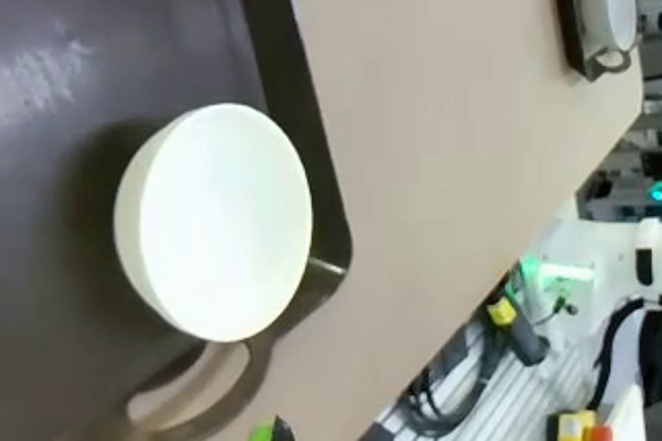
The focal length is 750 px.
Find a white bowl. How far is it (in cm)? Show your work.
Pixel: (213, 205)
Edges: (213, 106), (213, 338)
Size in the image = 338 - 106 = 232 px
True size: about 11.6 cm
Distance from the camera = focal length * true size / size in the image = 750 * 11.6 / 232 = 37.5 cm
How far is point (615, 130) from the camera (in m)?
1.09
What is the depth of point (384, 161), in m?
0.58
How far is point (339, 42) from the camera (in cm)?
54.1
